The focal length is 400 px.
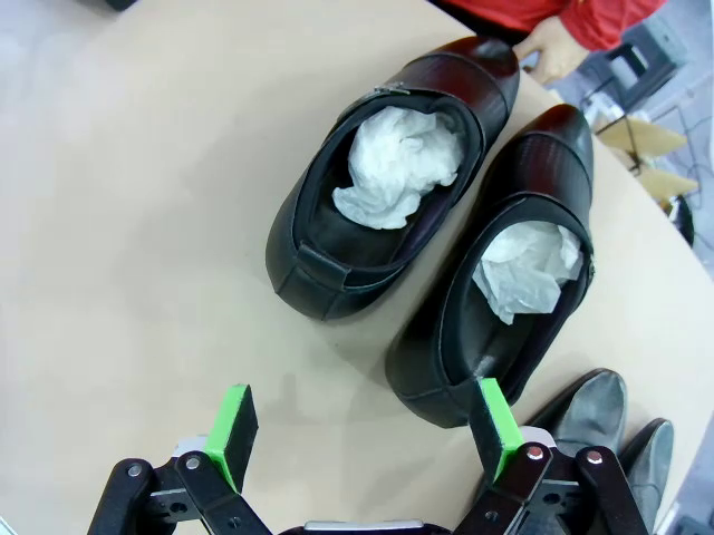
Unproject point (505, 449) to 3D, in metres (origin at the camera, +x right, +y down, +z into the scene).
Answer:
(0.040, 0.046, 0.096)

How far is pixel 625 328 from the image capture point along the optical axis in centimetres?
29.8

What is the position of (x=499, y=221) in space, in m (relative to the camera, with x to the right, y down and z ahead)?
(0.072, -0.027, 0.195)

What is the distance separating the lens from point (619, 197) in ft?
1.044

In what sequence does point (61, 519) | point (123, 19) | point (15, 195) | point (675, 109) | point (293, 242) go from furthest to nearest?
point (675, 109)
point (123, 19)
point (15, 195)
point (61, 519)
point (293, 242)

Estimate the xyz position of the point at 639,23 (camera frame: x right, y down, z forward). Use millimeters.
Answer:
(1138, -1012, 1102)

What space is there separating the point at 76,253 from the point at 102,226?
0.090 ft

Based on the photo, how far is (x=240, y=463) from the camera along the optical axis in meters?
0.112

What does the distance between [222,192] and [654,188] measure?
146.8 centimetres

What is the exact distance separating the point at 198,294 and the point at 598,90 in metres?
1.816

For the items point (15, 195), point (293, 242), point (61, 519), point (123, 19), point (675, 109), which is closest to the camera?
point (293, 242)

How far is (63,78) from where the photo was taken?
253 millimetres

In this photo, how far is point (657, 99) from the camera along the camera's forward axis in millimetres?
1386

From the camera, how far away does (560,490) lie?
0.272 ft

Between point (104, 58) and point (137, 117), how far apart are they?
8.2 centimetres

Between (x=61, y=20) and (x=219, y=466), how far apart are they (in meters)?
0.425

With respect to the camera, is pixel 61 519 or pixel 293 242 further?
pixel 61 519

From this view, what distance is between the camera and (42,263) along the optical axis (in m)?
0.232

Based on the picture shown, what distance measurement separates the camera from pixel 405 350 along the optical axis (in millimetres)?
217

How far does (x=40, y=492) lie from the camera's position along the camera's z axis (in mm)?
203

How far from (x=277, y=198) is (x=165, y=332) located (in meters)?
0.117

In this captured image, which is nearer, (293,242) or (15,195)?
(293,242)
